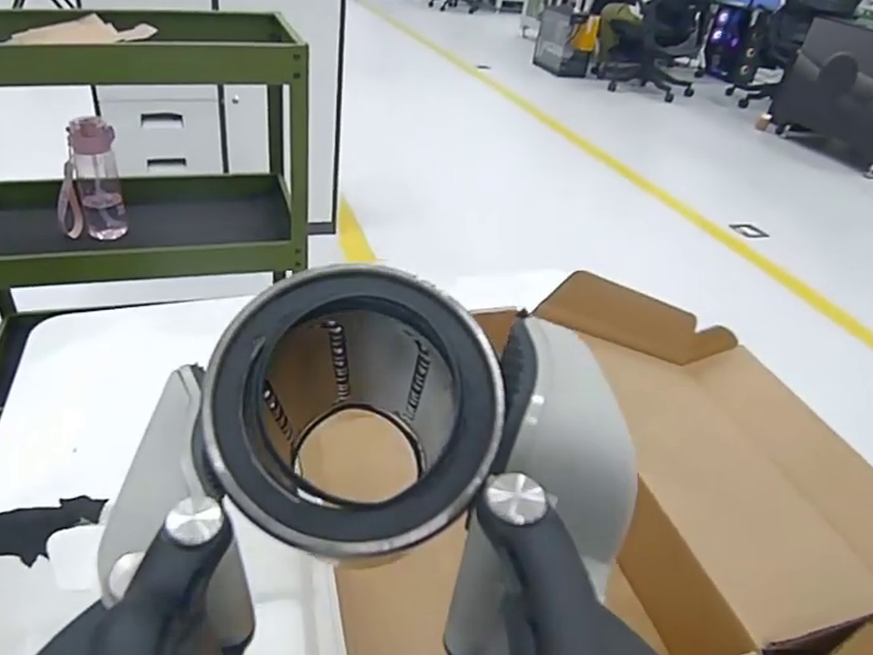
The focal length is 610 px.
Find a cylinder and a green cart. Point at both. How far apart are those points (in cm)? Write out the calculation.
Cylinder: pixel (472, 409), depth ≈ 10.4 cm
Green cart: pixel (91, 55), depth ≈ 80.8 cm
Gap across the image ≈ 59.3 cm
Depth gap = 80.8 − 10.4 = 70.4 cm
Straight-line distance = √(gap across the image² + depth gap²) = √(59.3² + 70.4²) = 92.0 cm
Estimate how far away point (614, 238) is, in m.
2.192
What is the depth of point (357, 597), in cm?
38.8
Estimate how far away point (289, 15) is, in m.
1.752
